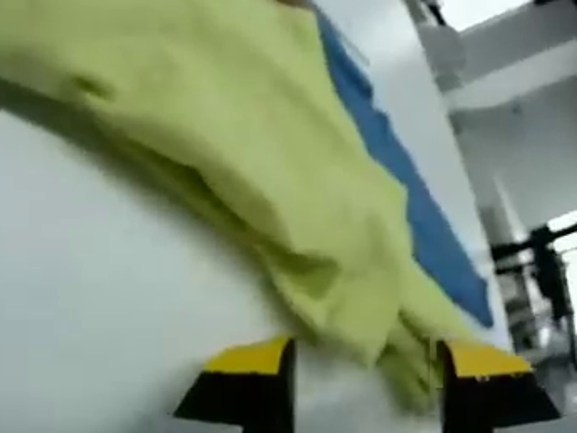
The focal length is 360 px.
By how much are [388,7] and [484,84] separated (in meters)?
3.421

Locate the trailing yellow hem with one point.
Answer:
[383, 335]

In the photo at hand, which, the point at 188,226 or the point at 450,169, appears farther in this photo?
the point at 450,169

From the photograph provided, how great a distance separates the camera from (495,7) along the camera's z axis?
143.65 inches

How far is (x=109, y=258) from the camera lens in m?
0.086

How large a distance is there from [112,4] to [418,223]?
27.4 cm

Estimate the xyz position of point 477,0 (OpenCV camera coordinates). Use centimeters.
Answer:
(252.5, -306.1, 379.8)

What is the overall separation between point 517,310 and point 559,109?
11.305ft

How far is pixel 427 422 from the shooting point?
188mm

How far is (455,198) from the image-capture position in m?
0.475

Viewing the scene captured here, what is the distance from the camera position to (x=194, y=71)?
11.2 centimetres

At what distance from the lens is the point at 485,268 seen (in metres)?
0.513

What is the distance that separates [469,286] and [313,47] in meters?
0.317

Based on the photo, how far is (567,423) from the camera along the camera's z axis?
1.98 inches

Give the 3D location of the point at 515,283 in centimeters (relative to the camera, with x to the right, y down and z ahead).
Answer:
(133.0, 42.9, 178.0)

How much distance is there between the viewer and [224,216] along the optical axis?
0.120m

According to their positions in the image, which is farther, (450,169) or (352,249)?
(450,169)
